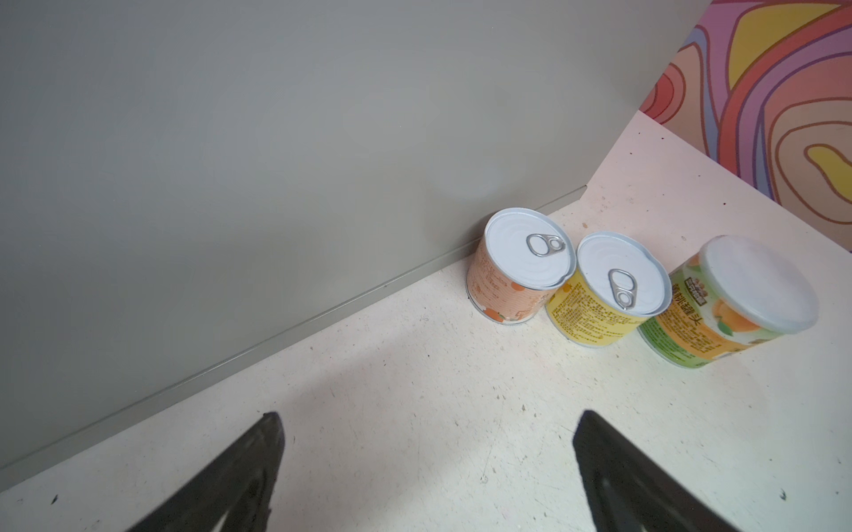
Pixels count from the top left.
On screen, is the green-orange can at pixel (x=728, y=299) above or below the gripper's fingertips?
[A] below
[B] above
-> B
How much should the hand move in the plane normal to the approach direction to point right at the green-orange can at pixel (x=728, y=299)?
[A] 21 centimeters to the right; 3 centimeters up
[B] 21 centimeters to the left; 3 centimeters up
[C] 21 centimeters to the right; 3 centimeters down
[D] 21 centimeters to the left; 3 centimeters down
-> C
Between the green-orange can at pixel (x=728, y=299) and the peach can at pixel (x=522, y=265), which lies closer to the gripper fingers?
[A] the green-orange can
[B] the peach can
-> B
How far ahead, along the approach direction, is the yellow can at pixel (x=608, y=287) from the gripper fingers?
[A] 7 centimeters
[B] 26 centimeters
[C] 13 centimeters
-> C
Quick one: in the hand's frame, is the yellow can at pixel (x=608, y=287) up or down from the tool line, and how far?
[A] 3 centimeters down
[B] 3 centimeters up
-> A
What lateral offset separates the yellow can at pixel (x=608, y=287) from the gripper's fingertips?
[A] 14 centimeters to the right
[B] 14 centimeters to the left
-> A
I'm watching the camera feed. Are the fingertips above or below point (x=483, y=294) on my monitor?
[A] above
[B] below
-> B
